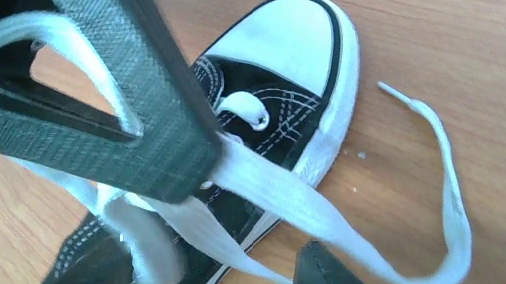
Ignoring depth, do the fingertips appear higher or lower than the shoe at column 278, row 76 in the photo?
In the photo, the fingertips appear lower than the shoe at column 278, row 76.
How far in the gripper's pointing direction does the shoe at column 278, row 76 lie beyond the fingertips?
About 8.5 cm along the axis.
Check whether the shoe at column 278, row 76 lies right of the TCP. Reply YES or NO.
YES
